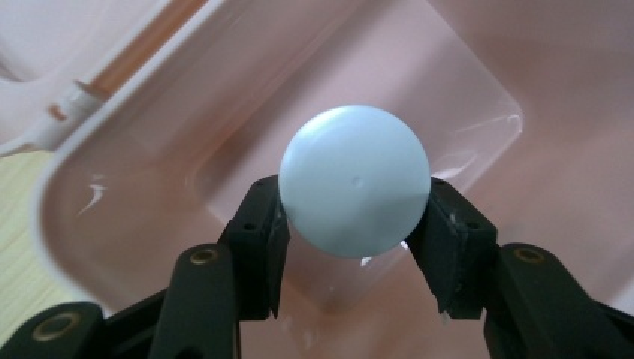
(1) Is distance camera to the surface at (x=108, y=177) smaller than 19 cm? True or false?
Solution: true
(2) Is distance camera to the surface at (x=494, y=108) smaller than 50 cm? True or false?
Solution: true
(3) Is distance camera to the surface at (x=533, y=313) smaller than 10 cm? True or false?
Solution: true
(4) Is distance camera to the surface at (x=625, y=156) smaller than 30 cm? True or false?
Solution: true
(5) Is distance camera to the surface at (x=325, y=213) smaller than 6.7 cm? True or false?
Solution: false
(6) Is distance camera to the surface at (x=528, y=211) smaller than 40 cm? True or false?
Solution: true
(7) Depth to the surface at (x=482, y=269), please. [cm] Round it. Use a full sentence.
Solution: The photo places the surface at (x=482, y=269) at a depth of 7 cm.
